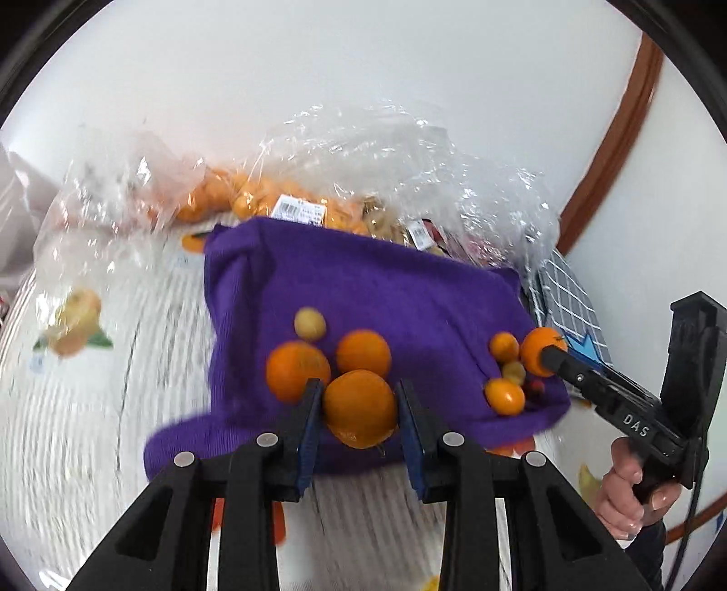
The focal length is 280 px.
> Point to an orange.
column 359, row 408
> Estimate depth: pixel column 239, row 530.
Roughly 1.7 inches
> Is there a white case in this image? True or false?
False
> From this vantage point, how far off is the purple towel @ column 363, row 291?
Roughly 11.0 inches
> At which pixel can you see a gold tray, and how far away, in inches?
No gold tray in view
